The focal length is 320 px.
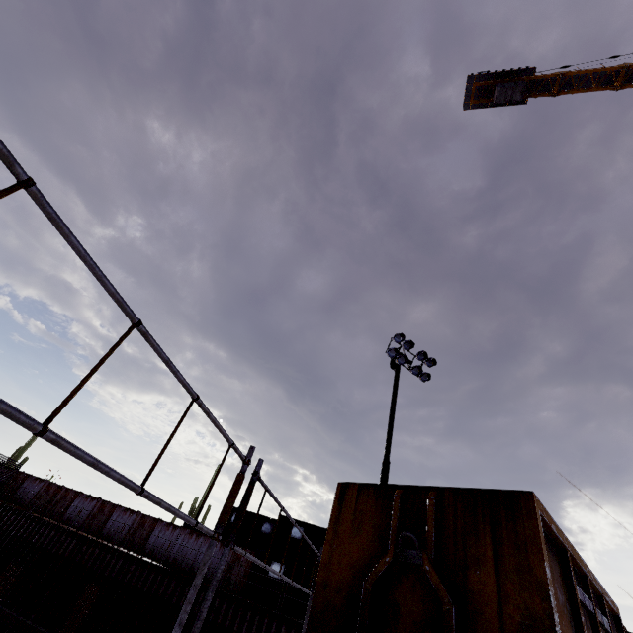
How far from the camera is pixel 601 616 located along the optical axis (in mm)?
3148

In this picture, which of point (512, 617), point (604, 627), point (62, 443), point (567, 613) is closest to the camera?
point (62, 443)

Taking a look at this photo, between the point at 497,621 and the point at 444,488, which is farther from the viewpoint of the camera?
the point at 444,488

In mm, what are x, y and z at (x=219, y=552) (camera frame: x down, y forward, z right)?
(15966, 21422, -6594)

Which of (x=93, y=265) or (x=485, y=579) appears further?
(x=485, y=579)

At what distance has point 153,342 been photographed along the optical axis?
1.47 metres

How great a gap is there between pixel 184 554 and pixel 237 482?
25.9m

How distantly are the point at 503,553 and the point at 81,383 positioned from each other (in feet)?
9.32

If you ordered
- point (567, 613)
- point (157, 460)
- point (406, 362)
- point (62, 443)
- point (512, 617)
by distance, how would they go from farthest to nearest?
point (406, 362), point (567, 613), point (512, 617), point (157, 460), point (62, 443)

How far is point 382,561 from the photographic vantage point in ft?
8.59

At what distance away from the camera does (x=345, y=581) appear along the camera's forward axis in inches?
109

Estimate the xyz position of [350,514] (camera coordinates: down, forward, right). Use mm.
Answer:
(1978, 3156, 340)

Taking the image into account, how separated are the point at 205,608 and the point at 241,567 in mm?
21524

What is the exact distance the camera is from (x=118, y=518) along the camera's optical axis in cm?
2394

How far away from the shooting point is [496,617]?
206 cm

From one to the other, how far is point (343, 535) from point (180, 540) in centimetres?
2555

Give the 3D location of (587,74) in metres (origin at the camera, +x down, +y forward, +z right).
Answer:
(-25.02, 32.75, 28.09)

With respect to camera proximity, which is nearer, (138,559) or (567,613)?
(567,613)

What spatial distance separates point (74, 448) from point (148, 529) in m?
28.9

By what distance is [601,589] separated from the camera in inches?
136

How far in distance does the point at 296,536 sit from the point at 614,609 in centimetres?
2416

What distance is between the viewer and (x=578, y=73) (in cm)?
3256

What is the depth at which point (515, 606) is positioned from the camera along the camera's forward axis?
2.04 metres
